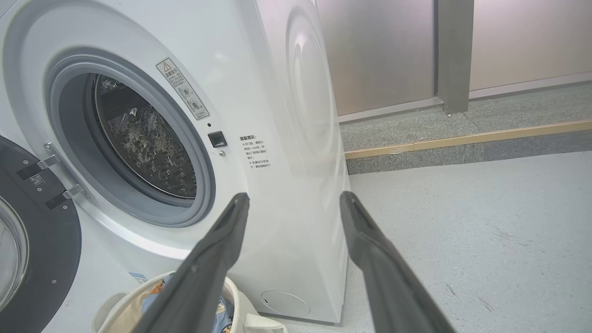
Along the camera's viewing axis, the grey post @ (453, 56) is 90.0 cm out.
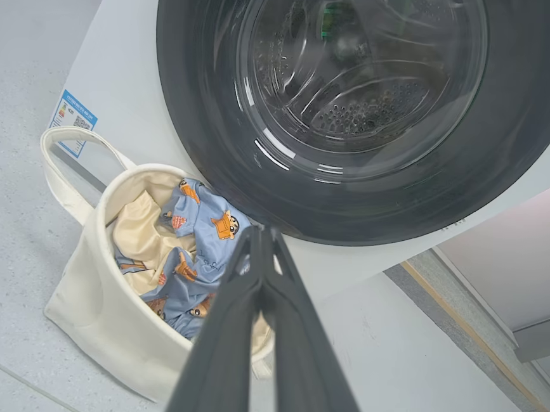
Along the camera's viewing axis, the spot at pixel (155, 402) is 47.7 cm out.
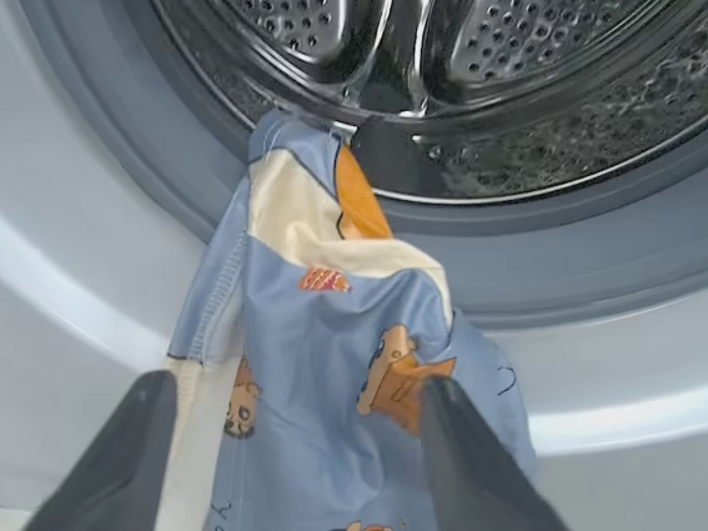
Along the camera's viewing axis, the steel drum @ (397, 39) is 57.2 cm out.
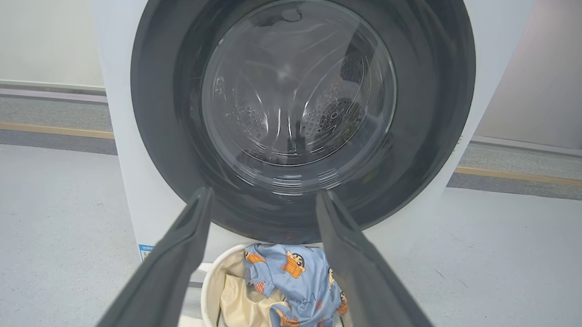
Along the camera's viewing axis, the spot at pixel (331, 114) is 44.8 cm out.
